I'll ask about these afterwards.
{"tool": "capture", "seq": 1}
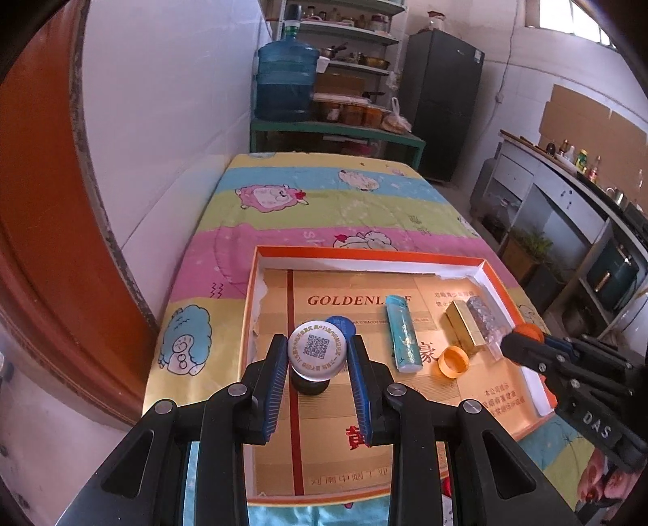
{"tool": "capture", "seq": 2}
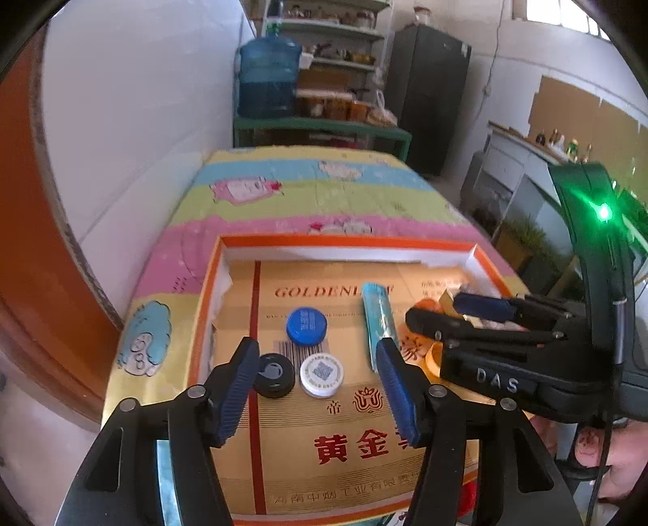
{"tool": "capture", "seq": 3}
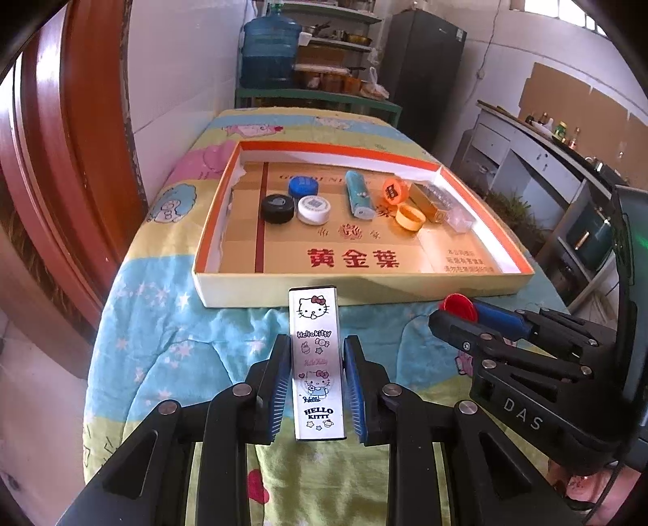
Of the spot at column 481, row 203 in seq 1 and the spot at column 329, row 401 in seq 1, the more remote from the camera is the spot at column 481, row 203 in seq 1.
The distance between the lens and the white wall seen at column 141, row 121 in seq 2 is 20.1 cm.
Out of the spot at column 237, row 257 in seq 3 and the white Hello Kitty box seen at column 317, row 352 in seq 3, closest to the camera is the white Hello Kitty box seen at column 317, row 352 in seq 3.
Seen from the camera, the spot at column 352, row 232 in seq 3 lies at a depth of 21.8 cm.
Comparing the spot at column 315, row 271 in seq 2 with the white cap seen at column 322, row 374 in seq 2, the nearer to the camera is the white cap seen at column 322, row 374 in seq 2.
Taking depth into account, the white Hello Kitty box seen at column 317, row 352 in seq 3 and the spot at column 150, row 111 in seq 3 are 32.7 cm apart.
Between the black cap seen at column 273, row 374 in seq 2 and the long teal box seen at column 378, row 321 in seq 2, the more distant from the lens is the long teal box.
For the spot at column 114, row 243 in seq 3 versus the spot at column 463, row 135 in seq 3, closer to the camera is the spot at column 114, row 243 in seq 3.
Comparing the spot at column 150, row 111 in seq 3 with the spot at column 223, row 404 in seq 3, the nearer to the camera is the spot at column 223, row 404 in seq 3.
